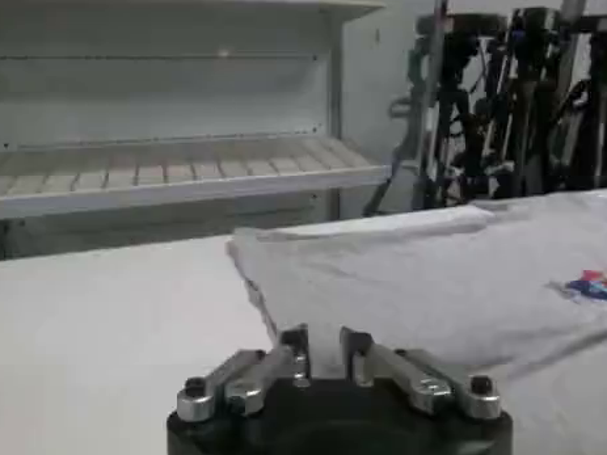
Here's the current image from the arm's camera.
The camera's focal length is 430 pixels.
the spot at pixel (87, 22) camera depth (metres): 1.02
the spot at pixel (452, 273) distance from lens (metres): 0.42
measured depth of the spot at pixel (269, 175) (metres): 0.91
range to the spot at pixel (154, 22) (metres): 1.06
measured depth of the spot at pixel (105, 29) (metres): 1.03
camera range to the spot at pixel (272, 247) (metres): 0.46
estimated depth of the spot at pixel (591, 278) (metres): 0.41
